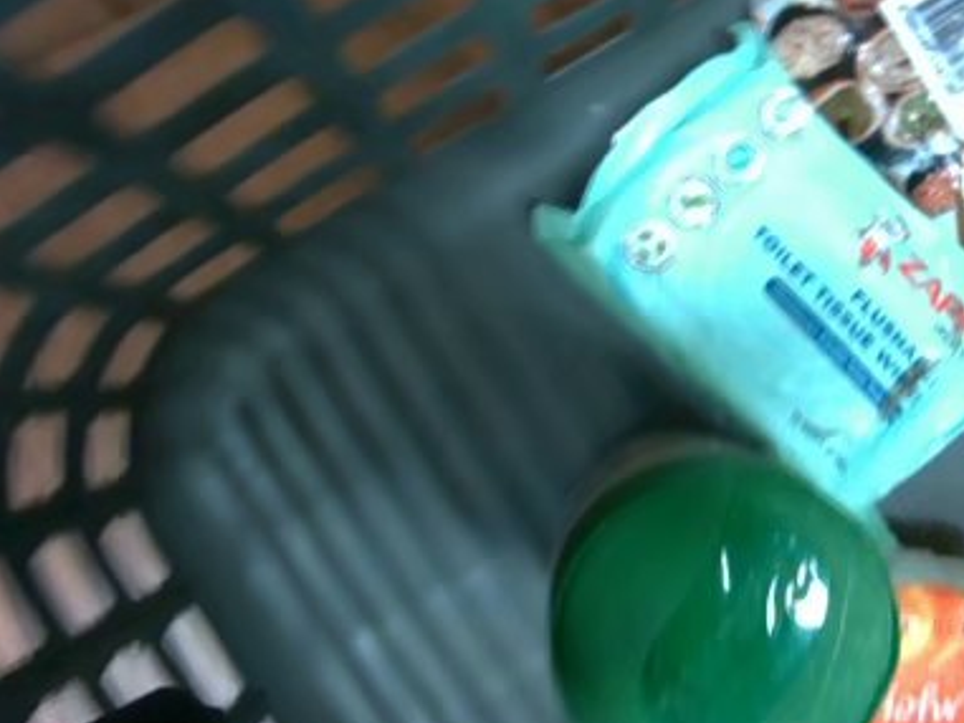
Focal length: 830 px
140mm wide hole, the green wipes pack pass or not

Yep.

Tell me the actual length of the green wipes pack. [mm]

117

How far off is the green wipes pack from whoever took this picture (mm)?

207

